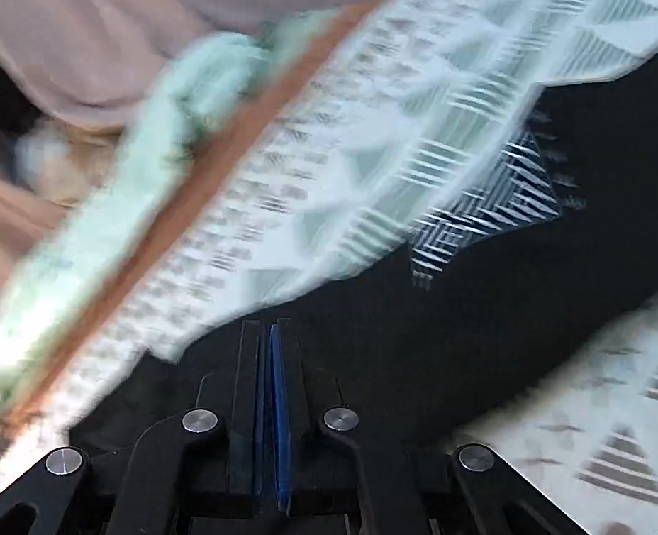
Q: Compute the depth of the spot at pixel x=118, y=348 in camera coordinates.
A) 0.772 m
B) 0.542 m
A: B) 0.542 m
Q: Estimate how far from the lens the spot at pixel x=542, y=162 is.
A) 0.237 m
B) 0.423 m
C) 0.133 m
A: A) 0.237 m
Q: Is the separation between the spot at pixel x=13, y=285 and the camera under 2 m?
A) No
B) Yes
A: B) Yes
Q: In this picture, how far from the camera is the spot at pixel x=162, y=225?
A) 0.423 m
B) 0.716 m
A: B) 0.716 m
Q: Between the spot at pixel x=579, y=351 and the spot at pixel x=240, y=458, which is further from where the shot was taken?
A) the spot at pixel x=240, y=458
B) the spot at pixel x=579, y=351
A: B) the spot at pixel x=579, y=351
